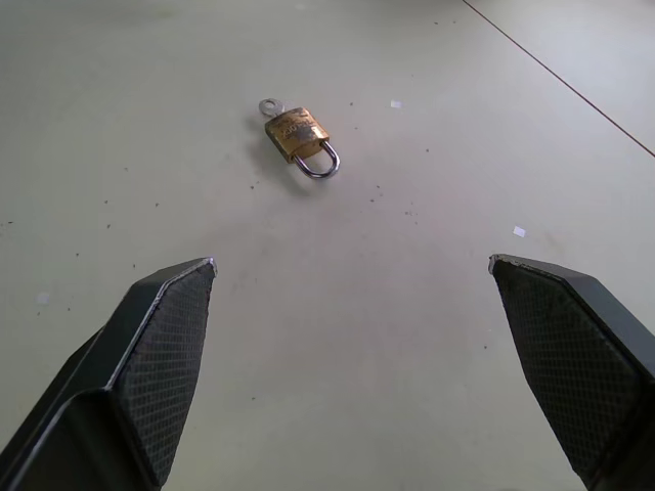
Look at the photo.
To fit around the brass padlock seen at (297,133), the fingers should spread 0.024 m.
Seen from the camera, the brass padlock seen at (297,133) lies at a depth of 0.197 m.
